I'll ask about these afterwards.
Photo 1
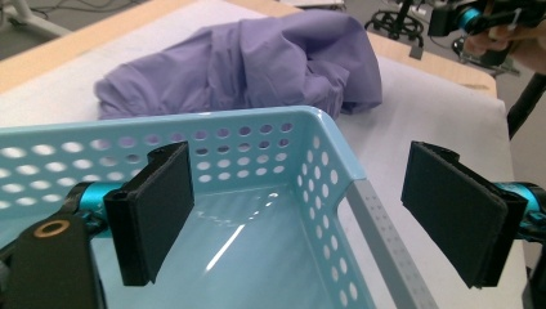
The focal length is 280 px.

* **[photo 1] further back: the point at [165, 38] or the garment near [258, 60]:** point at [165, 38]
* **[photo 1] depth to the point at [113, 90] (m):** 0.250
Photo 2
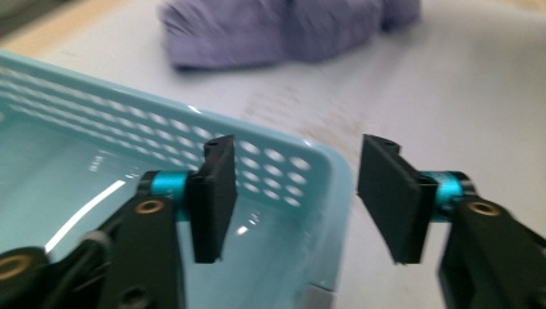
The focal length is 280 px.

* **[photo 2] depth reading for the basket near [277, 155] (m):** 0.170
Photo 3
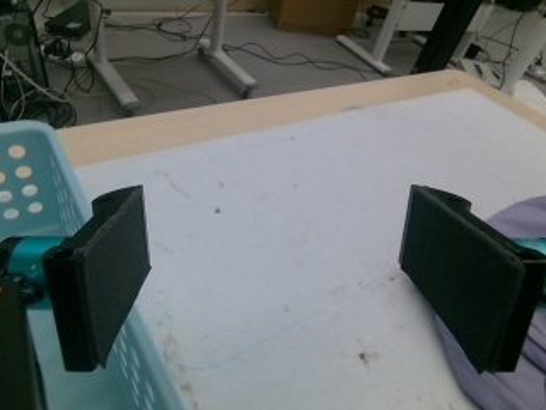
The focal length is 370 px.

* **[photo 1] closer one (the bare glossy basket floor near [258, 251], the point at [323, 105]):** bare glossy basket floor near [258, 251]
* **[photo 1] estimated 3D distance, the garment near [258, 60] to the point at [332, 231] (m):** 0.146
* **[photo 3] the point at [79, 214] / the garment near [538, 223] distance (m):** 0.391
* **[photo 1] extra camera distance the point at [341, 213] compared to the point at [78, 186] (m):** 0.162
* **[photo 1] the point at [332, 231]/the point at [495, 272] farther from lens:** point at [332, 231]
